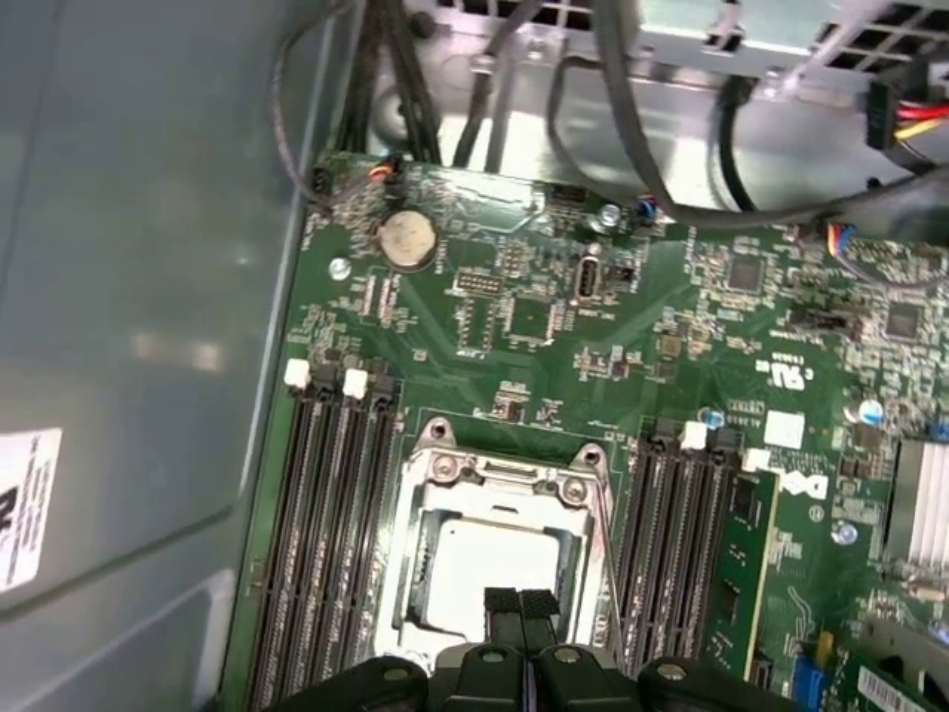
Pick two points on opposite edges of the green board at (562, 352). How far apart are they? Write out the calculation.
Real size ≈ 23.3 cm
Endpoints: (305, 228), (884, 507)
Apparent size = sqrt((884 - 305)^2 + (507 - 228)^2) = 643 px
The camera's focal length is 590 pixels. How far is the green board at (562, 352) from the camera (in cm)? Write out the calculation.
Distance from the camera = focal length * real size / apparent size = 590 * 23.3 / 643 = 21.4 cm
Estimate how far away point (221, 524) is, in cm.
19.5
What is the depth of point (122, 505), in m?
0.14
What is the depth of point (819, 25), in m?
0.13
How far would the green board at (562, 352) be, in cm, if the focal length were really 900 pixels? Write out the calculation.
Distance from the camera = focal length * real size / apparent size = 900 * 23.3 / 643 = 32.6 cm
